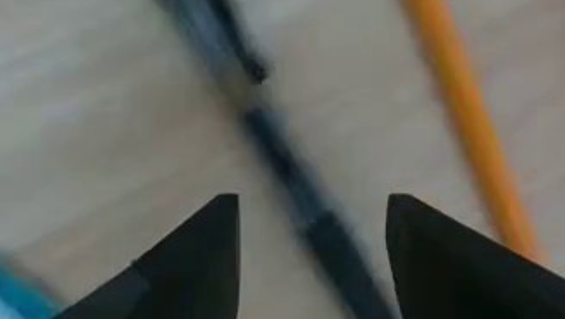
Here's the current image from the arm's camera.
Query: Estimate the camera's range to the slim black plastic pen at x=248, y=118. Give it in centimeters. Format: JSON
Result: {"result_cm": 12.2}
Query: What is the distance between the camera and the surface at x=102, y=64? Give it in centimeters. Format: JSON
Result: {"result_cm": 11.5}
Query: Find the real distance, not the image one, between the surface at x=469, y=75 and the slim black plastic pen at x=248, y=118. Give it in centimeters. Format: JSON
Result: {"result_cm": 5.4}
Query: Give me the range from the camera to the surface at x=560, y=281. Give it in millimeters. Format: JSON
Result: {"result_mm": 72}
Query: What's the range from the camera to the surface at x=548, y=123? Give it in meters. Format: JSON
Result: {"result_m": 0.143}
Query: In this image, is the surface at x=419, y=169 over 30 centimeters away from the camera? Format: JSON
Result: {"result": false}
